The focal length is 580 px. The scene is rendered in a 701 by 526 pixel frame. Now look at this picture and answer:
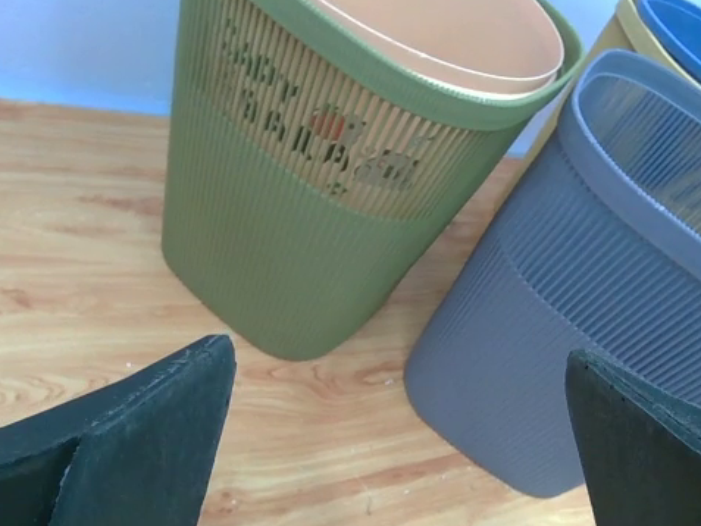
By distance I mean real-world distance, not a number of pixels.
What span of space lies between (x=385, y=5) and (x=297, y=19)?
223mm

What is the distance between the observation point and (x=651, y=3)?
1.952 ft

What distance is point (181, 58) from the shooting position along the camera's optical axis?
1.273 feet

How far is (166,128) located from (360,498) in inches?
17.42

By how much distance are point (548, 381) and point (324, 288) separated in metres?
0.179

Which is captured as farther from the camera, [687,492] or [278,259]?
[278,259]

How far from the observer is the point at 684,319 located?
315 mm

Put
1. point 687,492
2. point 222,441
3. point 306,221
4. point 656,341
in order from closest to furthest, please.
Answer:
1. point 687,492
2. point 656,341
3. point 306,221
4. point 222,441

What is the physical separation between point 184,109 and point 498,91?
0.215 m

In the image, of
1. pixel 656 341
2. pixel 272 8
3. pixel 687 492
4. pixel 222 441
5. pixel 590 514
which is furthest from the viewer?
pixel 590 514

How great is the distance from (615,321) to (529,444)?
155mm

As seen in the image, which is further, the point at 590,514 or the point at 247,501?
the point at 590,514

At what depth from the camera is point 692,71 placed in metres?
0.479

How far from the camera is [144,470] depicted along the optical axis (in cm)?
10.2

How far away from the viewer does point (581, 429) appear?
0.432ft

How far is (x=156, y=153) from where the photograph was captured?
620 millimetres

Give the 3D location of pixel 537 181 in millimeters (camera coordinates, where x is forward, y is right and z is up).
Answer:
(366, 122, 53)

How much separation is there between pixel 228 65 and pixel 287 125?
0.161ft

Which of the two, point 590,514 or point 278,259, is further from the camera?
point 590,514

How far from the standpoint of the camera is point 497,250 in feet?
1.323

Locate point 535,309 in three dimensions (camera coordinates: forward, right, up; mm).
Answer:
(381, 126, -32)

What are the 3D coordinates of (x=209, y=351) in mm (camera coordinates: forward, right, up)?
(136, -33, -21)

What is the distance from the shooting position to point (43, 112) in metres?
0.602
